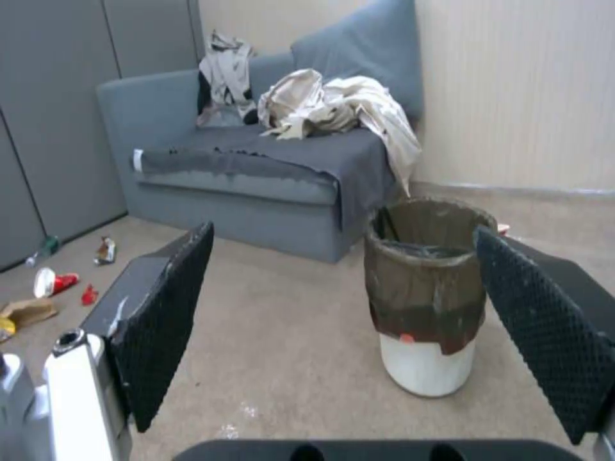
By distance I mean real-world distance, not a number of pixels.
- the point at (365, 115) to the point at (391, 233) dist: 0.6 m
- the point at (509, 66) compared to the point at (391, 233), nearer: the point at (391, 233)
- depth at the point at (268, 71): 1.7 m
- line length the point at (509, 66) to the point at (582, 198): 0.5 m
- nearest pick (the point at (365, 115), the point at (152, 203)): the point at (365, 115)
